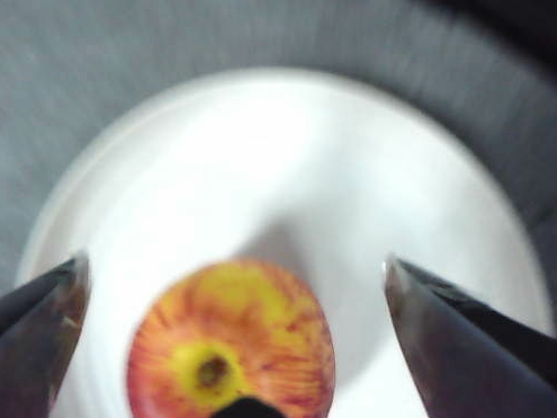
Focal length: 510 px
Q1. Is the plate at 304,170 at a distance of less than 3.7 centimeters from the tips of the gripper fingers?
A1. no

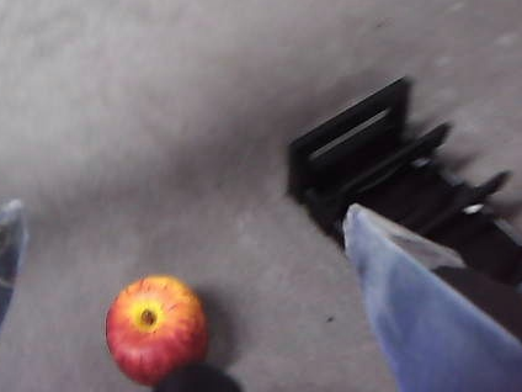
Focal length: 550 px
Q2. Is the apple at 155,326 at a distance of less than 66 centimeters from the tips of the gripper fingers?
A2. yes

